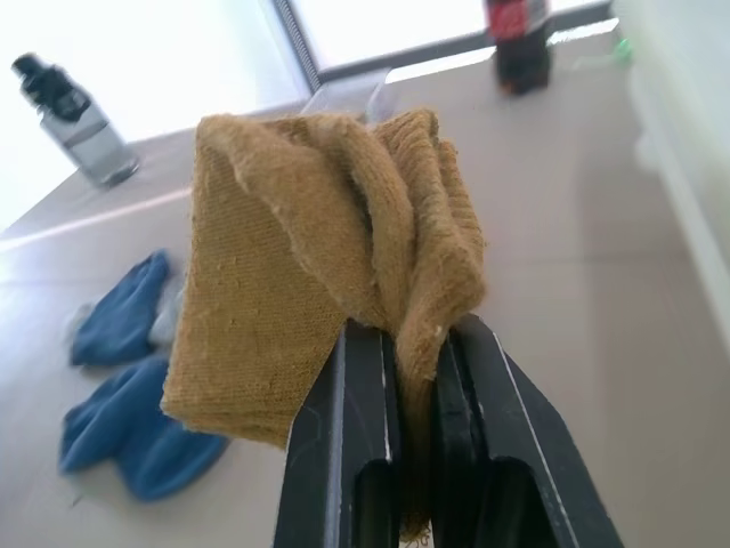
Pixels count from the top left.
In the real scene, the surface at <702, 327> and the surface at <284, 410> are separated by 25 cm, point to point.
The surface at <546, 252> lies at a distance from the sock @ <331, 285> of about 27 cm.
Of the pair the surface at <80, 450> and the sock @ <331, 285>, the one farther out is the surface at <80, 450>.
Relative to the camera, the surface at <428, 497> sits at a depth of 7 cm.
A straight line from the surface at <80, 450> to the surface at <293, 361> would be 29 cm long.
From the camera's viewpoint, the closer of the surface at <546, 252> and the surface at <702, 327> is the surface at <702, 327>.
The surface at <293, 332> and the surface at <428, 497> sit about 5 cm from each other.
